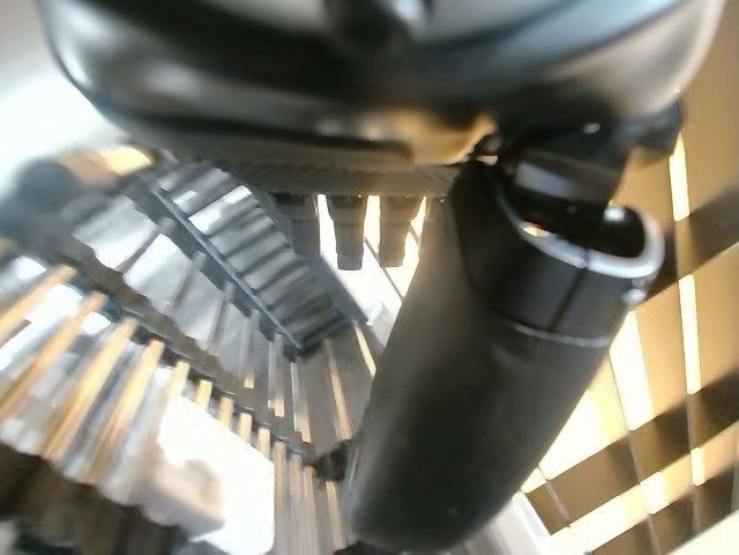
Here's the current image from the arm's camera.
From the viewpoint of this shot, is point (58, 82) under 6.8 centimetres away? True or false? false
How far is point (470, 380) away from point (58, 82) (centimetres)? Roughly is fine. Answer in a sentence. The real-world distance between point (470, 380) and point (58, 82) is approximately 16 centimetres.
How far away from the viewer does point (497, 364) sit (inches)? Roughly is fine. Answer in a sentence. The estimated depth of point (497, 364) from the camera is 2 inches.
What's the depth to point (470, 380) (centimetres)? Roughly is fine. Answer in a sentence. The distance between the lens and point (470, 380) is 6 centimetres.
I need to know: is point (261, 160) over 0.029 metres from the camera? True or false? true
